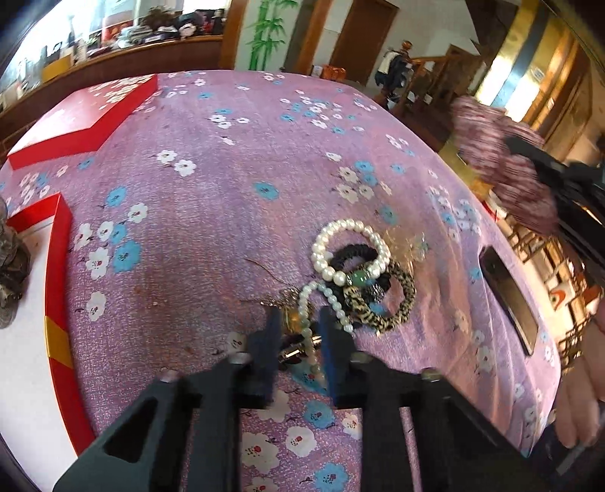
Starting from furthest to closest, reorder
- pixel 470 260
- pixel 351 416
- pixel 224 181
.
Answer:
pixel 470 260, pixel 224 181, pixel 351 416

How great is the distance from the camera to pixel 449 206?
284 mm

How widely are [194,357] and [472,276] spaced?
0.917 feet

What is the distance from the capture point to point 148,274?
0.435 feet

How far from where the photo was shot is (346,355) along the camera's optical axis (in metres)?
0.082

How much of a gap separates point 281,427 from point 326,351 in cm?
6.5

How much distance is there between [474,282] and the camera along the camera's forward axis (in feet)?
0.685

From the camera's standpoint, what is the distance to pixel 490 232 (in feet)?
0.921

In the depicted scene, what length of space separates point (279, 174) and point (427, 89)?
3.318 m

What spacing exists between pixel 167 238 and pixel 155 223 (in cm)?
2.0

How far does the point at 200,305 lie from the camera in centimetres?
13.3

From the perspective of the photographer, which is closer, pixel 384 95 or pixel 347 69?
pixel 384 95

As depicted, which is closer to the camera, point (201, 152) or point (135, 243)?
point (135, 243)

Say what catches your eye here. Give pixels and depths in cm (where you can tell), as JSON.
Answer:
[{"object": "black hair tie", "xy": [355, 253]}, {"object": "dark phone", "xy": [508, 298]}, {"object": "dark hair clip", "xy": [293, 349], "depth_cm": 12.9}, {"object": "green bead strand", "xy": [333, 302]}, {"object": "dark scrunchie", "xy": [11, 273]}]

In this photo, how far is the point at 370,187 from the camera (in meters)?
0.247

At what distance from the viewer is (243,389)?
6.7cm

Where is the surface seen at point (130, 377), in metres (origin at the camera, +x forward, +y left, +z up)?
(0.094, 0.100, -0.073)

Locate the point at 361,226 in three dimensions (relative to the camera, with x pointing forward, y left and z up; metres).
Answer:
(0.200, -0.054, 0.024)
